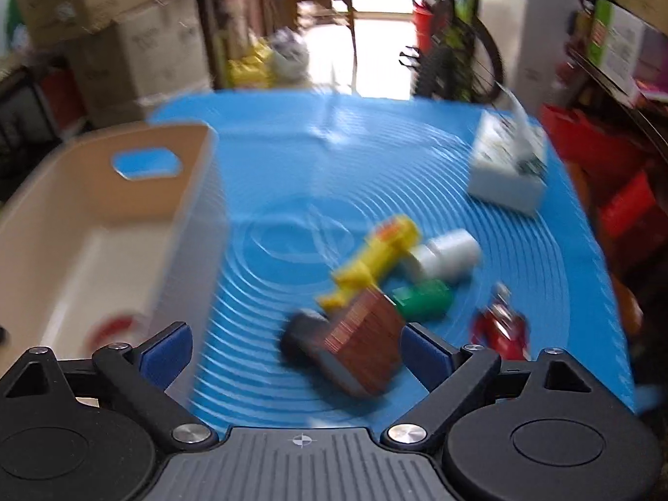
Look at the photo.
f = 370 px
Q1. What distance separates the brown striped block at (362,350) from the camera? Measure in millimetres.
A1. ~230 mm

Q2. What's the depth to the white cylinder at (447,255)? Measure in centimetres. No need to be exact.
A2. ~29 cm

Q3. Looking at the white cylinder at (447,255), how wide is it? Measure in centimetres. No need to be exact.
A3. ~4 cm

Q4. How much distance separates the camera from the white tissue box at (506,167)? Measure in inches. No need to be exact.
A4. ~13 in

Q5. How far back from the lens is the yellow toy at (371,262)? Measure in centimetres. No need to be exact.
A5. ~30 cm

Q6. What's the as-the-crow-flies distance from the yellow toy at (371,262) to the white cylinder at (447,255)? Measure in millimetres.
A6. ~67 mm

